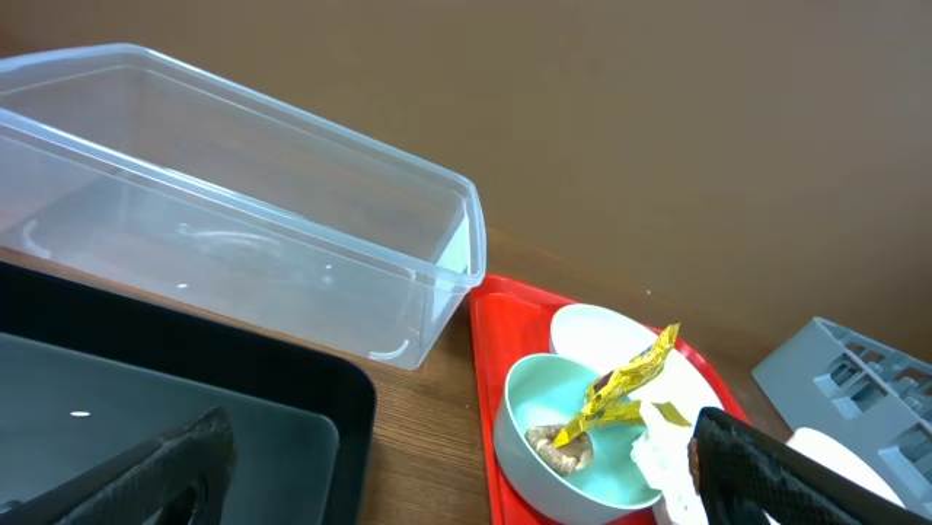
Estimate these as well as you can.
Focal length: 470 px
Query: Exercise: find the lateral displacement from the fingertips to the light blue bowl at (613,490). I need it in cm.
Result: Right 9.6 cm.
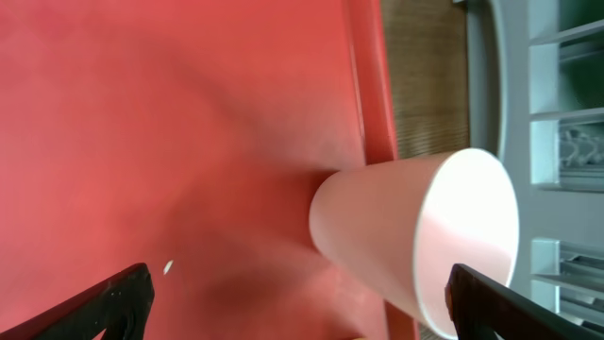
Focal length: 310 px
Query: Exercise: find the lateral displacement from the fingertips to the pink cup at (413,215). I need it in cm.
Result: Right 4.0 cm.
